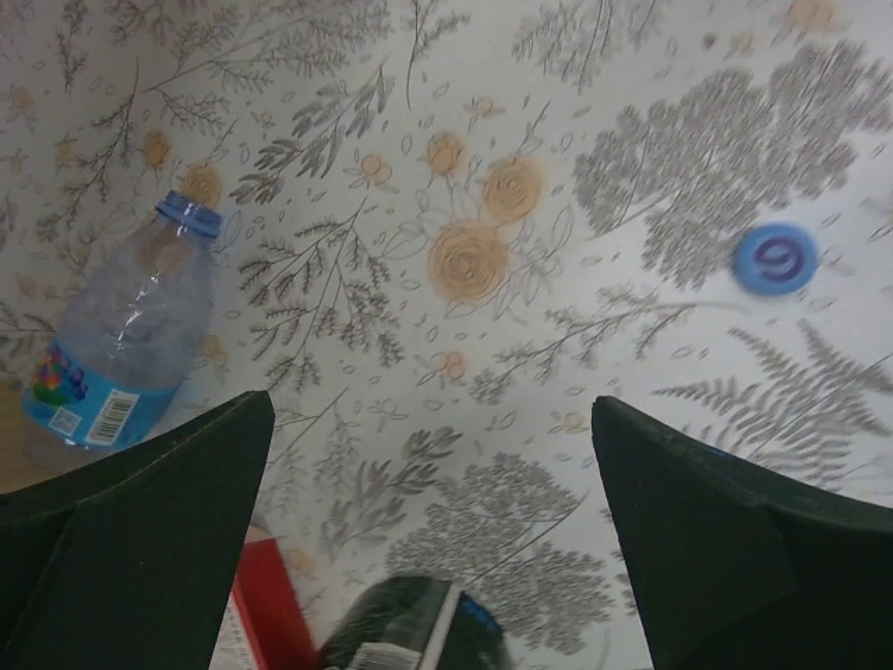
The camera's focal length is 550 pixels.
Scanning this photo from bottom to top, which of the bottle near x=113, y=369 or the blue cap near x=776, y=257 do you reach last?
the blue cap

As the wrist camera sees it, which direction, left or right, takes the gripper away from contact with the bottle near x=113, y=369?
right

If this photo were mirrored left to right, would the blue cap near x=776, y=257 end up on the left half?
yes

Treating the image as a 2D array with row 0 at the bottom, is the blue cap near x=776, y=257 in a lower-numbered row than the bottle near x=113, y=369?
no

If a caption for this image read 'the bottle near x=113, y=369 is on the left, the blue cap near x=776, y=257 is on the right', would the caption contain an error?
no

